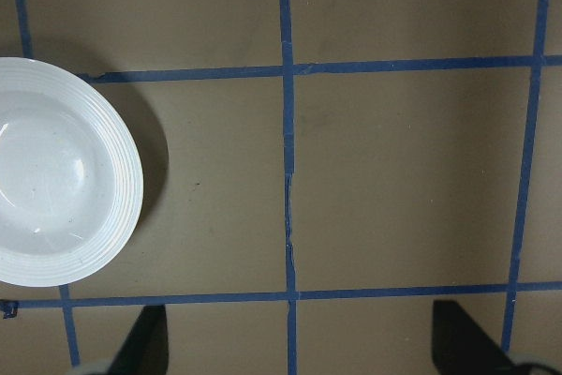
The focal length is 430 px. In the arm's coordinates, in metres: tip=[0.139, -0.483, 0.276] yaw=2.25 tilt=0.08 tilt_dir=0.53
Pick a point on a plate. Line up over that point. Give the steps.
Plate: at (42, 169)
Going straight down, the gripper lands at: (280, 165)
Gap right in the image ≈ -0.236 m
Gap up in the image ≈ 0.000 m
Image right, in the arm's axes = (cos(yaw), sin(yaw)) = (cos(2.25), sin(2.25)) = (-0.628, 0.778)
Image up, in the arm's axes = (-sin(yaw), cos(yaw)) = (-0.778, -0.628)
Move = gap right × image right + gap up × image up = -0.236 × (-0.628, 0.778) + 0.000 × (-0.778, -0.628) = (0.148, -0.184) m
Goal = tip + move = (0.139, -0.483) + (0.148, -0.184) = (0.287, -0.667) m
Distance to move = √(0.148² + (-0.184)²) = 0.236 m
Lined up before the move (within 0.02 m)? 0.236 ≥ 0.02, so no
